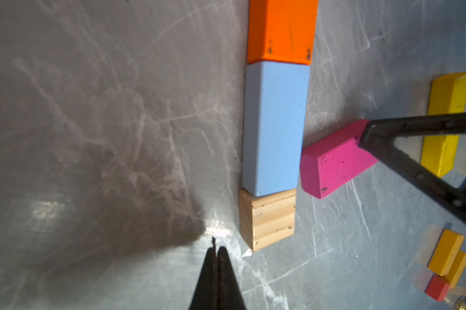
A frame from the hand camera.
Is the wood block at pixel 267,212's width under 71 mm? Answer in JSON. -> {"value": true}
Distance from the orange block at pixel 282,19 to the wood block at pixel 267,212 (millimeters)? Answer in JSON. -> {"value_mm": 86}
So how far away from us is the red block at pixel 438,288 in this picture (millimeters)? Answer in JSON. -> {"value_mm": 292}
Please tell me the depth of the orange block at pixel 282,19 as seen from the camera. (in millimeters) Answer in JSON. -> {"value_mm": 80}
